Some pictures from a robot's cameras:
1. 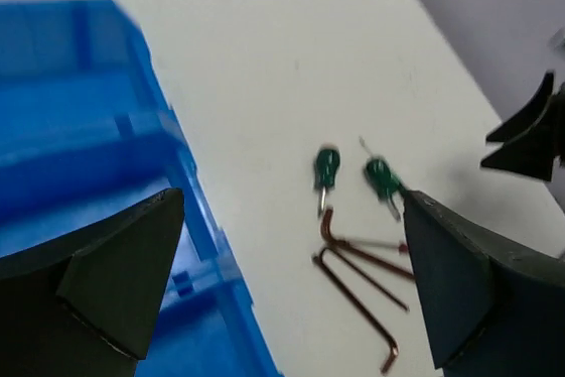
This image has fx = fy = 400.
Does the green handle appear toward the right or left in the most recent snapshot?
right
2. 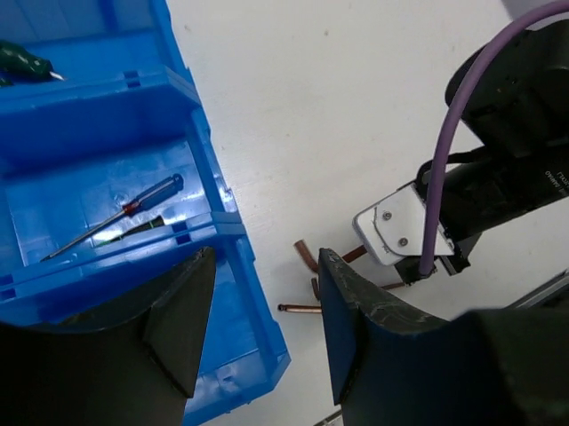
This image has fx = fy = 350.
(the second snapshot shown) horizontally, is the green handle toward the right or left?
left
